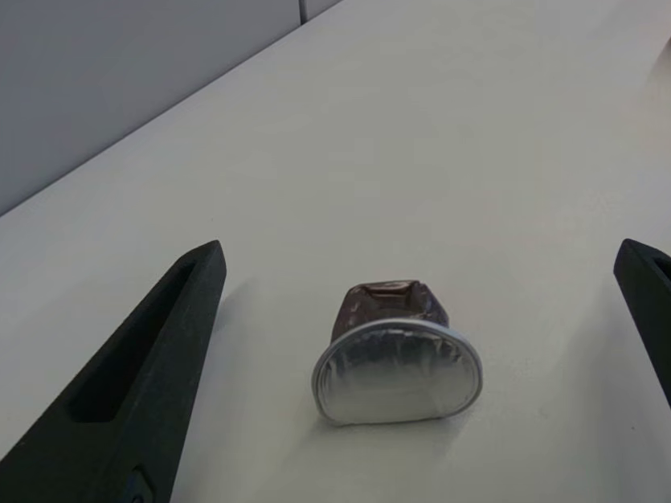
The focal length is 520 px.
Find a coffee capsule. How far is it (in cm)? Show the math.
Pixel: (396, 361)
Endpoints: (319, 358), (472, 346)
Size in pixels = √((472 - 319)² + (358 - 346)²) = 153 px
Physical size ≈ 3.1 cm
Distance from the camera = focal length · physical size / size in pixels = 520 · 3.1 / 153 = 10.5 cm
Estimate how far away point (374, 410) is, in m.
0.115
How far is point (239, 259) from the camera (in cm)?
15.7
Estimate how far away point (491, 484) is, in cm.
12.0
